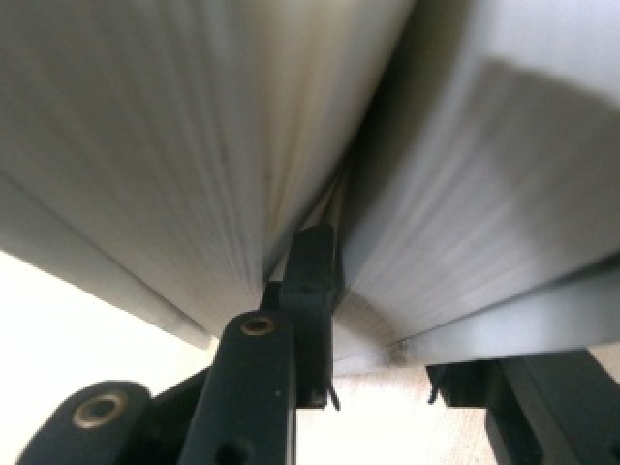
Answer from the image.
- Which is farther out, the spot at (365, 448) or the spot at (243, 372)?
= spot at (365, 448)
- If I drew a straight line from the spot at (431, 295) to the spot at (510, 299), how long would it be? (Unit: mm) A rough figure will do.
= 14
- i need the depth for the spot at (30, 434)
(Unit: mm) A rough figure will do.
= 272
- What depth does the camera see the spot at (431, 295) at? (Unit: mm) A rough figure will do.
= 72
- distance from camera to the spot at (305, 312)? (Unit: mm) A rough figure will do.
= 79
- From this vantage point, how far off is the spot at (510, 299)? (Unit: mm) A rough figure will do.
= 62
